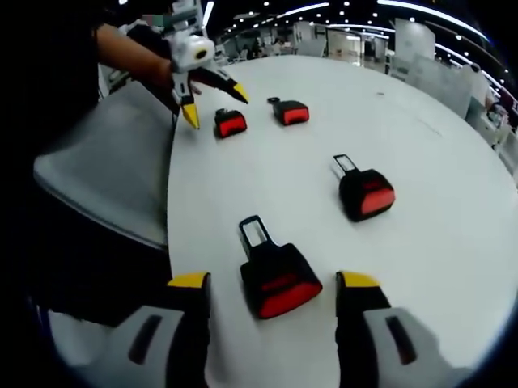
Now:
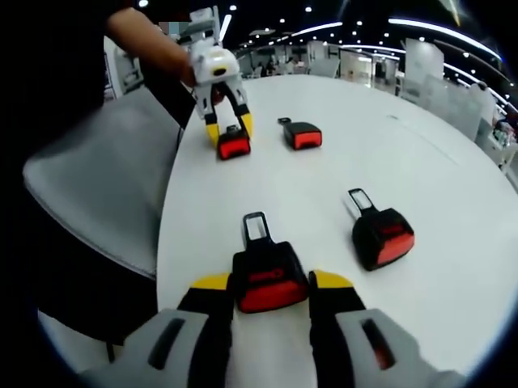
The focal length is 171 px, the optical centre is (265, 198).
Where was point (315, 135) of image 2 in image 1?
[302, 111]
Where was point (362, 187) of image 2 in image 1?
[346, 153]
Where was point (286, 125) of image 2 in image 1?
[276, 104]
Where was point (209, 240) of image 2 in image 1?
[214, 207]
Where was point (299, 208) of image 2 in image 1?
[291, 173]
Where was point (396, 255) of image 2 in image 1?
[379, 208]
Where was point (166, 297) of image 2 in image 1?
[179, 262]
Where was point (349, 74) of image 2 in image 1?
[337, 53]
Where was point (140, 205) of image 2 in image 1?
[146, 187]
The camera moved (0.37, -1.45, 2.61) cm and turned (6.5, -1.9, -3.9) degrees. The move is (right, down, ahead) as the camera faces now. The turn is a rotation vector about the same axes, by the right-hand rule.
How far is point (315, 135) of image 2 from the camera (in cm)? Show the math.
Match in image 1: (302, 111)
Lens distortion: too large to triangulate
Estimated depth ≈ 24.2 cm
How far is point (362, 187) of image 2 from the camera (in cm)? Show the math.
Match in image 1: (346, 153)
Lens distortion: too large to triangulate
Estimated depth ≈ 19.0 cm
